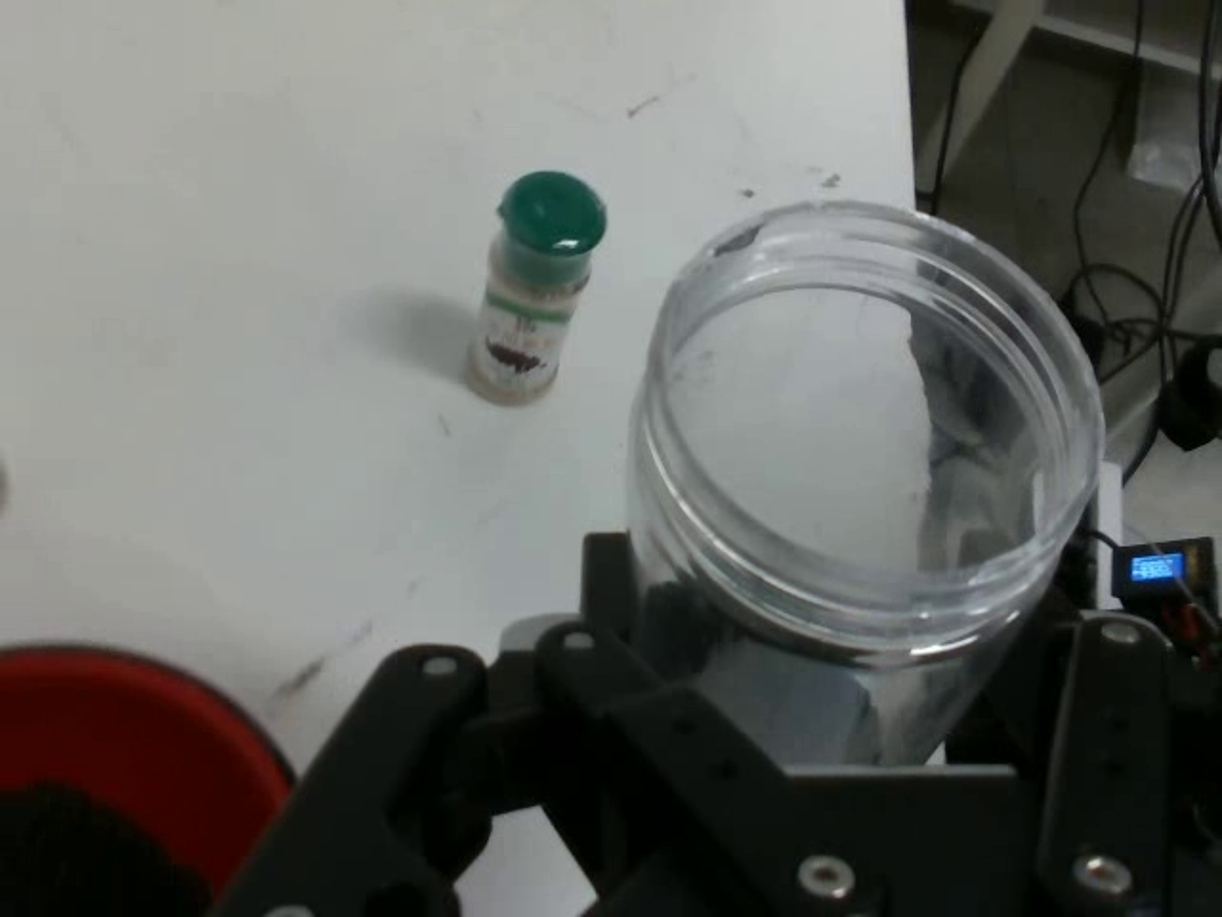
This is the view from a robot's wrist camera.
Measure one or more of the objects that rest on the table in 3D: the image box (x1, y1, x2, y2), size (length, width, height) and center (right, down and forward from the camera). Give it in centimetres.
- spice bottle with green cap: [468, 172, 605, 403]; [3.6, 3.5, 10.2]; [-3.0, -5.8, 43.4] cm

